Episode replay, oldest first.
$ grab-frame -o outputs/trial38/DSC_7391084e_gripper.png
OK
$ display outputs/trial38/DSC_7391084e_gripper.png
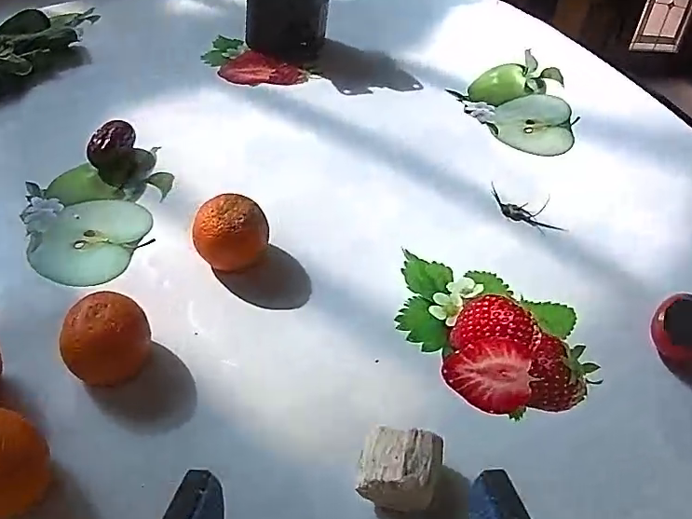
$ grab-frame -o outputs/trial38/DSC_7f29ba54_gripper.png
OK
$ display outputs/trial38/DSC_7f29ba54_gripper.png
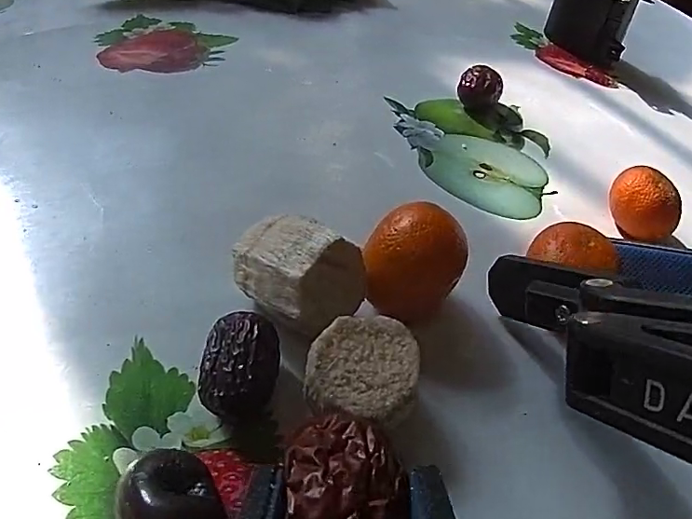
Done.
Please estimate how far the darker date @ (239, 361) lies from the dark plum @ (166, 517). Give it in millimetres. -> 41
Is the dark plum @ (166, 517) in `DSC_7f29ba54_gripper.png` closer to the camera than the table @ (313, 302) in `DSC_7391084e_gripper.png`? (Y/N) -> Y
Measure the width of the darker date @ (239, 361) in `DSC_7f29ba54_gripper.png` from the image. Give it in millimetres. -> 19
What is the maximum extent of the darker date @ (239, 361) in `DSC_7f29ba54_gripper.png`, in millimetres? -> 28
